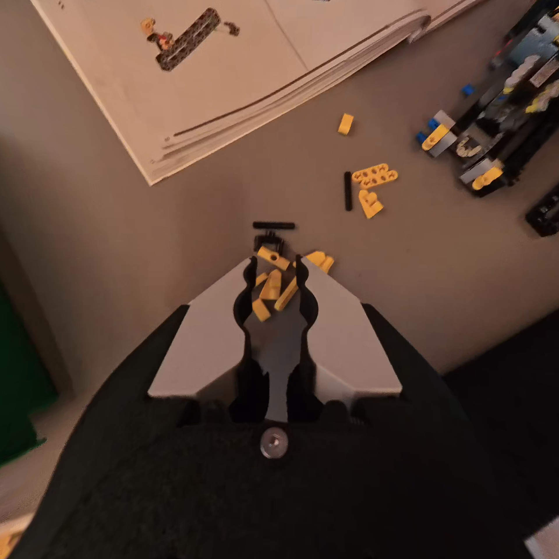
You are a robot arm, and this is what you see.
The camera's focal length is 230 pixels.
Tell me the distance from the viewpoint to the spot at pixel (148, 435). 5.4 centimeters.
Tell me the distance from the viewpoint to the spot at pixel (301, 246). 18.0 centimeters.
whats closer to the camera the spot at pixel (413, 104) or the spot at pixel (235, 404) The spot at pixel (235, 404).
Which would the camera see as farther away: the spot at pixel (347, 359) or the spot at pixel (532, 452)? The spot at pixel (532, 452).
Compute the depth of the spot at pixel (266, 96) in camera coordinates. 18.9 centimeters.
